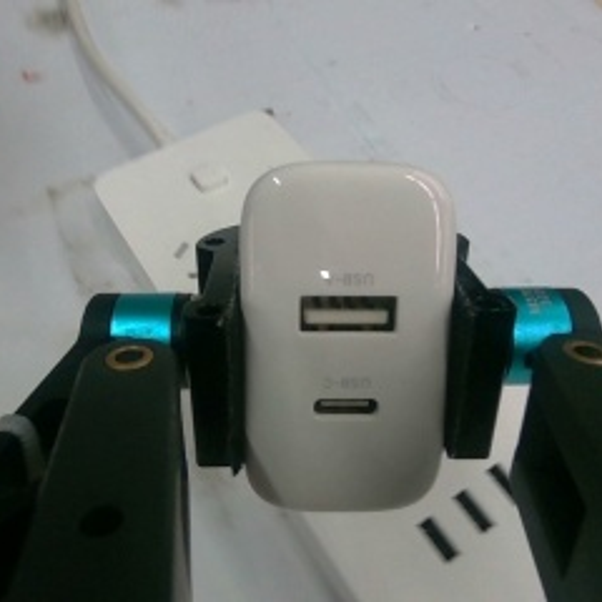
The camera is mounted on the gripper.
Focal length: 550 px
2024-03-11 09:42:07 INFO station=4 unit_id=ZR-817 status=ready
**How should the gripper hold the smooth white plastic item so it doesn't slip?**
Firmly, by its two opposite sides.

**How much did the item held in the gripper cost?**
The photo can't tell that.

**To grasp the white USB charger at (342, 332), what opening width is needed (mm)?**
30

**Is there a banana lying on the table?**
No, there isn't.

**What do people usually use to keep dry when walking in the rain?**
An umbrella or a raincoat.

**how long is the white USB charger at (342, 332) actually, not in the image
In mm, please.**
56

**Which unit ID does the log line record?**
ZR-817

